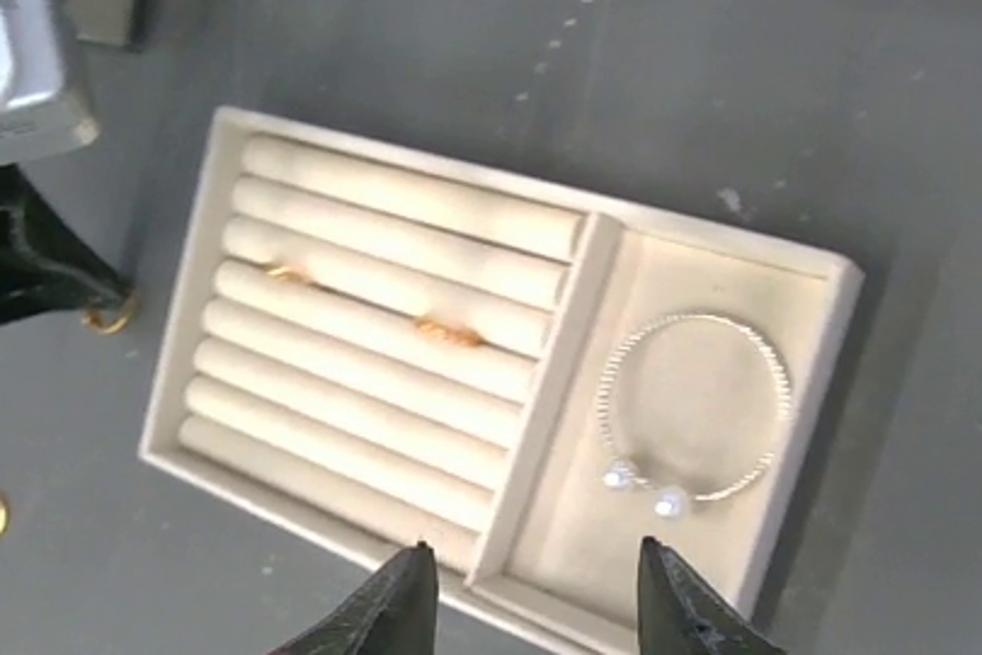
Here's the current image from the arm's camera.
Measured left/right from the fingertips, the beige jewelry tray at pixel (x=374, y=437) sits 6 centimeters left.
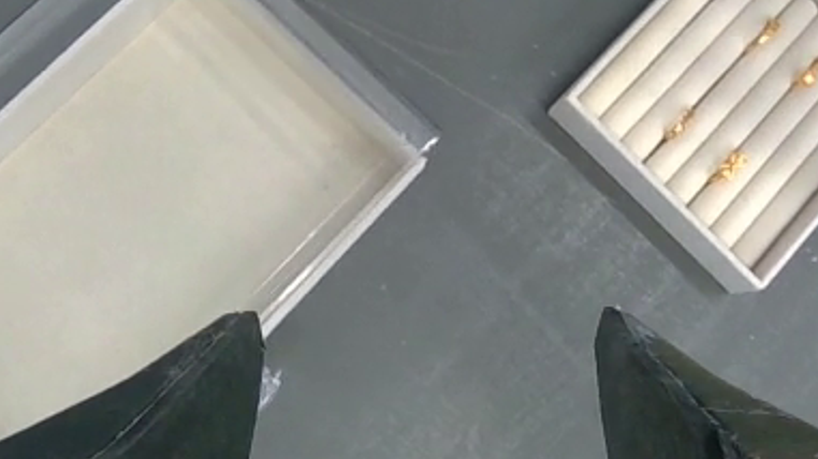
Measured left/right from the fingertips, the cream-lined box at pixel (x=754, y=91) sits 17 centimeters right.
